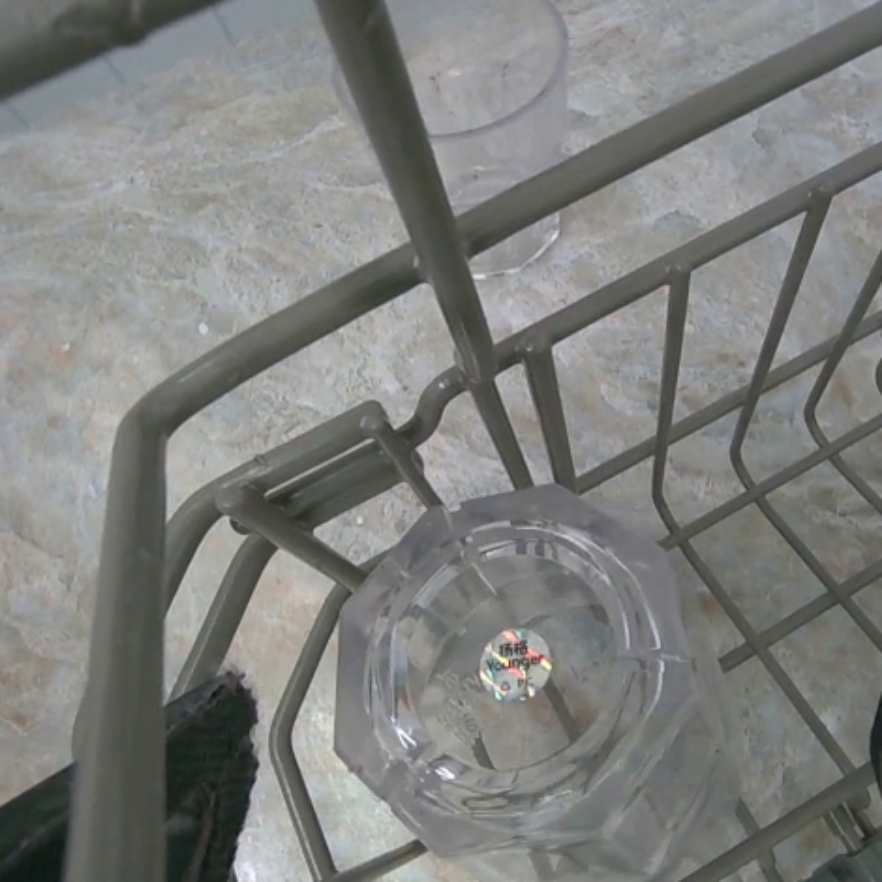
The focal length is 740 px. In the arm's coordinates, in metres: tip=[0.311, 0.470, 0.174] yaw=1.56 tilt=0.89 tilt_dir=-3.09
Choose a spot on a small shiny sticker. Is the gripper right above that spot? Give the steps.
Small shiny sticker: at (515, 665)
Spot straight below the gripper: (575, 730)
Gap right in the picture ~ -0.011 m
Gap up in the picture ~ 0.011 m
Picture right, in the arm's axes = (cos(yaw), sin(yaw)) = (cos(1.56), sin(1.56)) = (0.011, 1.000)
Picture up, in the arm's axes = (-sin(yaw), cos(yaw)) = (-1.000, 0.011)
Move = gap right * picture right + gap up * picture up = -0.011 * (0.011, 1.000) + 0.011 * (-1.000, 0.011) = (-0.011, -0.011) m
Target = tip + move = (0.311, 0.470) + (-0.011, -0.011) = (0.300, 0.459) m
Length of the move = sqrt((-0.011)**2 + (-0.011)**2) = 0.016 m
Lined up (within 0.02 m)? 0.016 < 0.02, so yes
